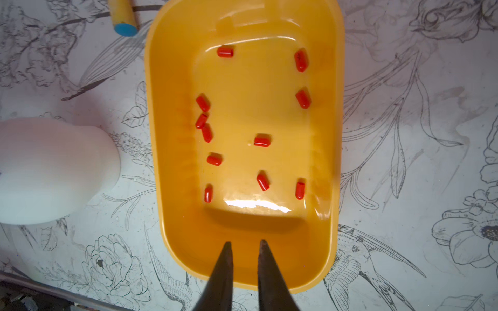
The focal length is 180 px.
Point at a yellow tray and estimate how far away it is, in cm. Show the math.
Pixel: (151, 107)
Edges: (151, 146), (341, 146)
Apparent span = 341 − 151 = 190 px
Real span ≈ 16.5 cm
Depth = focal length × real span / apparent span = 180 × 16.5 / 190 = 15.6 cm
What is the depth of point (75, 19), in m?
0.249
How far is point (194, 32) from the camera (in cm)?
18.0
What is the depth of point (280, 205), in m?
0.212
